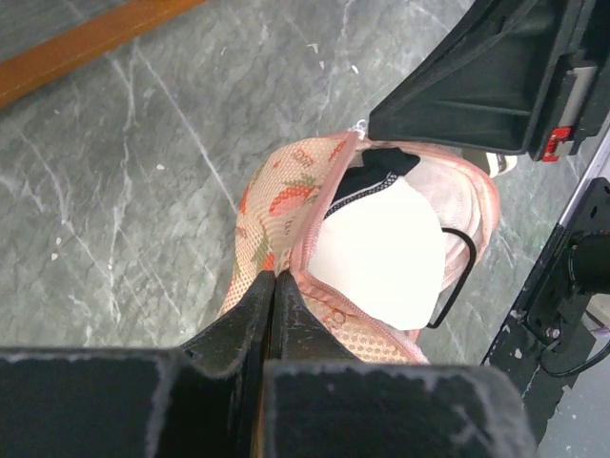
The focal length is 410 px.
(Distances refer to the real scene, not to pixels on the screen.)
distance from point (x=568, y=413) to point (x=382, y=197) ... 39.8 cm.
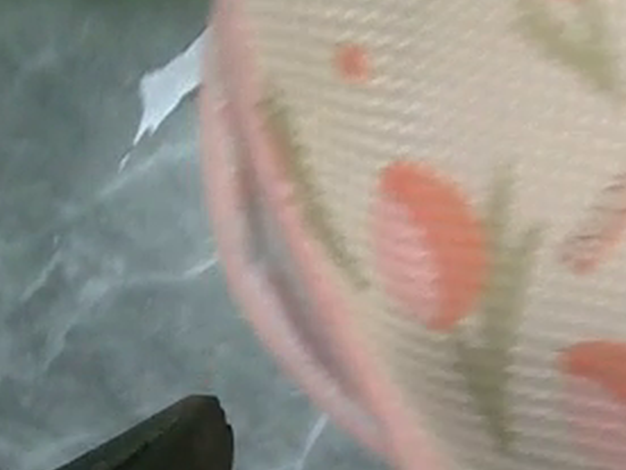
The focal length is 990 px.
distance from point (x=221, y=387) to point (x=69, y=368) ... 4.4 cm.
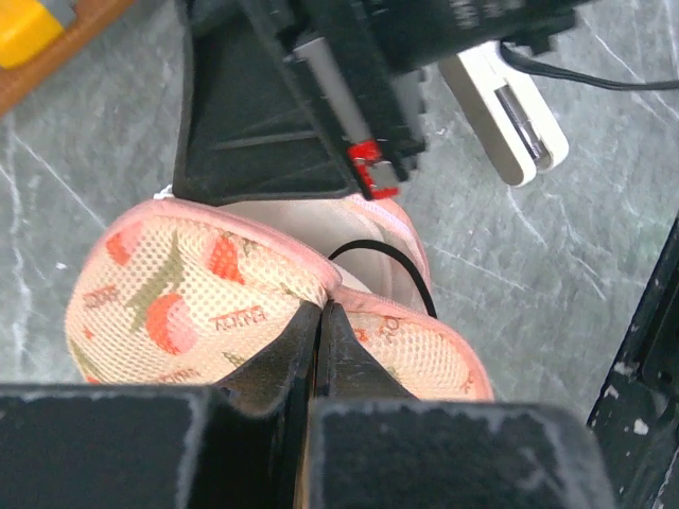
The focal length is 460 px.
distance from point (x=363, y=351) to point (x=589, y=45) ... 33.8 cm.
